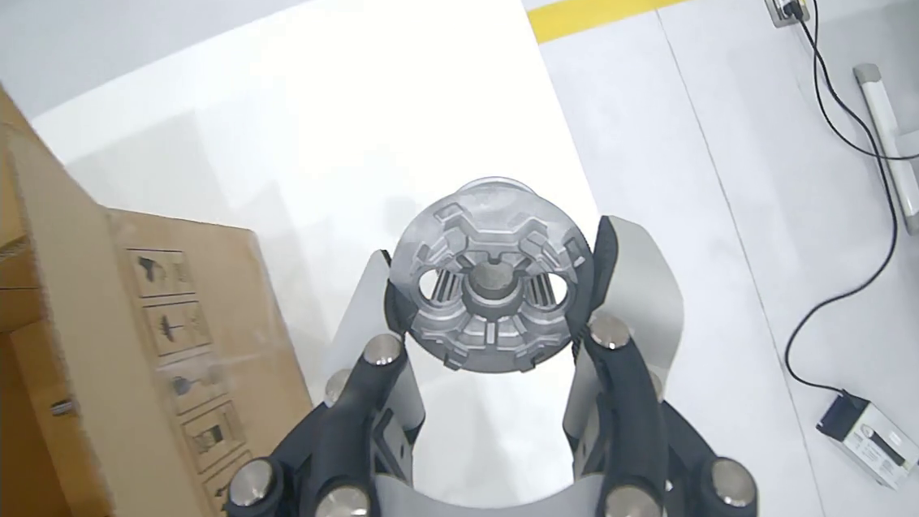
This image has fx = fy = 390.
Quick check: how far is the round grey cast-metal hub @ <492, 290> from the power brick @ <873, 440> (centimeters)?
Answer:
~127.9 centimeters
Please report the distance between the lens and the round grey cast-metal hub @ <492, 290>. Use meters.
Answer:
Its depth is about 0.114 meters.
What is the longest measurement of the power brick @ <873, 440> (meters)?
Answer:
close to 0.250 meters
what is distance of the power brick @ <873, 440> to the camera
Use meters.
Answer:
Its depth is about 0.884 meters.
